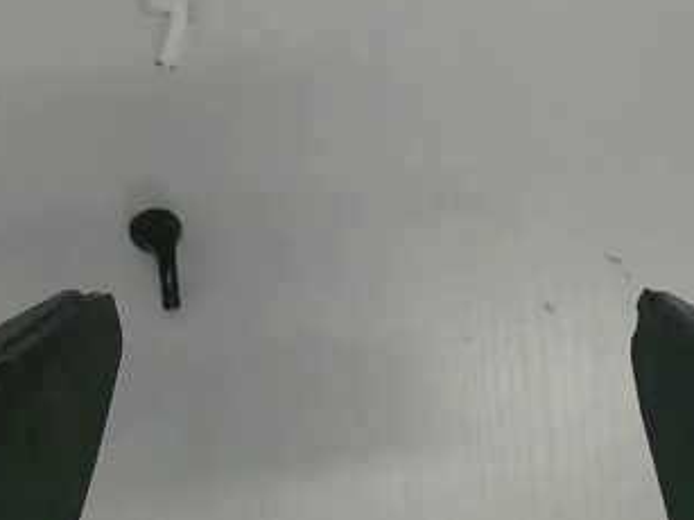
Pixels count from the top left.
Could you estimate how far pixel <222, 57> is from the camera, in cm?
29.1 centimetres
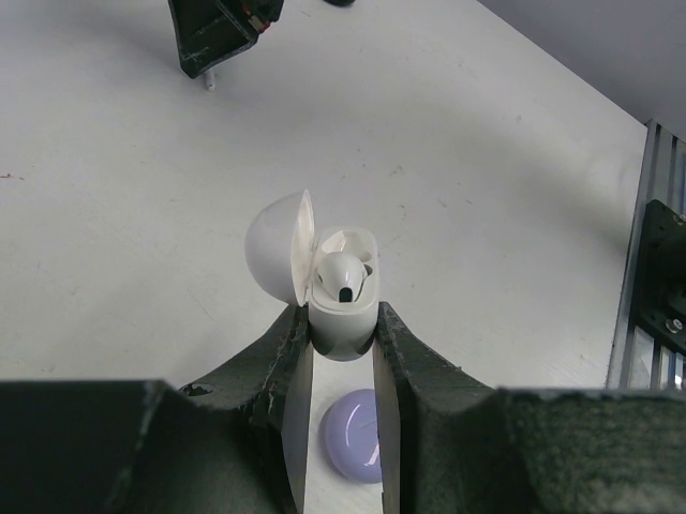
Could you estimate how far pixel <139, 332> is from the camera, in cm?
22.8 centimetres
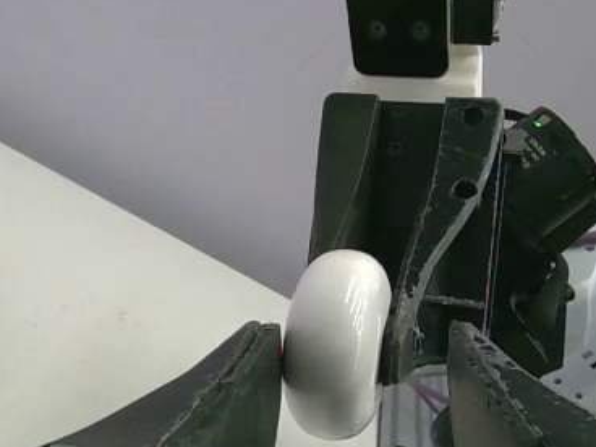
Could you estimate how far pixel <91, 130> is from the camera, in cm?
75.6 centimetres
